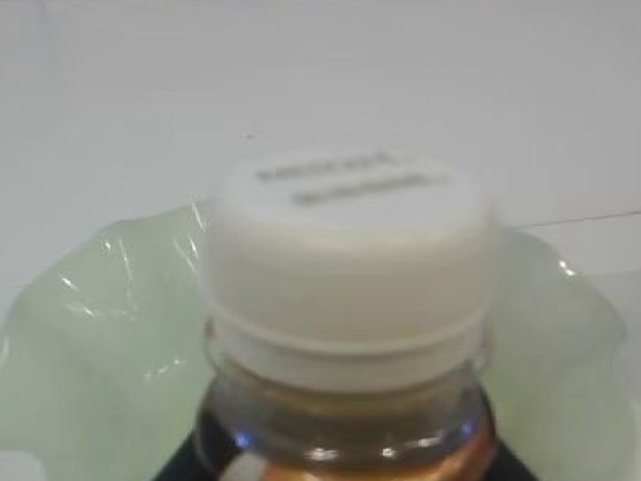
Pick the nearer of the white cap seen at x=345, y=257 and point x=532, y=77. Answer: white cap seen at x=345, y=257
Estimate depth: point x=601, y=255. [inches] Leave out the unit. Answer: 16.6
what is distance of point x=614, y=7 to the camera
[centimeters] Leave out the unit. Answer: 89.1
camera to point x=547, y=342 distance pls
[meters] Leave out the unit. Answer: 0.297
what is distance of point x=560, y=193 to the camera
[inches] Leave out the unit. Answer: 19.2
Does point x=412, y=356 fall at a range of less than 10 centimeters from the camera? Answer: yes
